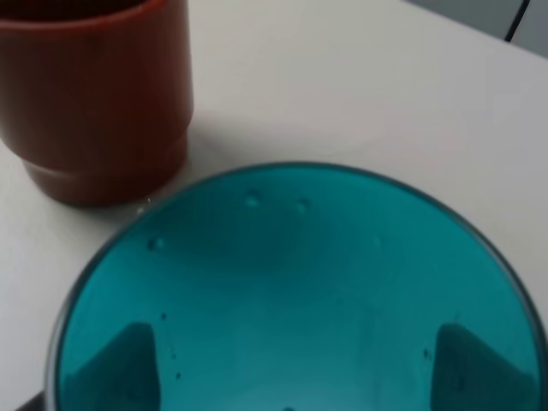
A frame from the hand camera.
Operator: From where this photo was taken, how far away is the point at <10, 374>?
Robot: 17.2 cm.
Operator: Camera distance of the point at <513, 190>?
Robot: 23.9 cm.
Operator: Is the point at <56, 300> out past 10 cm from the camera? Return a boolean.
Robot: True
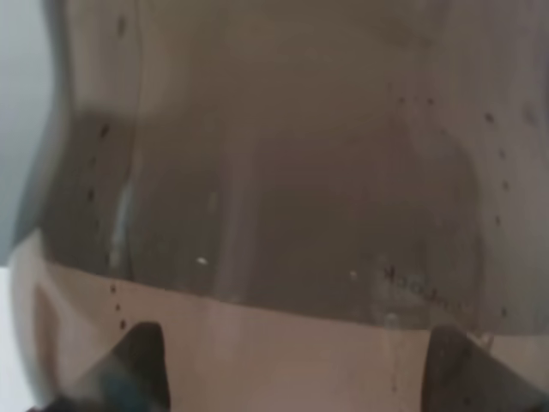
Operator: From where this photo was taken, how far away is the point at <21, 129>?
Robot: 38.6 cm.
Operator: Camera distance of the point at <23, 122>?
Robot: 38.5 cm.
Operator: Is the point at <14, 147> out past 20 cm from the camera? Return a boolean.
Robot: True
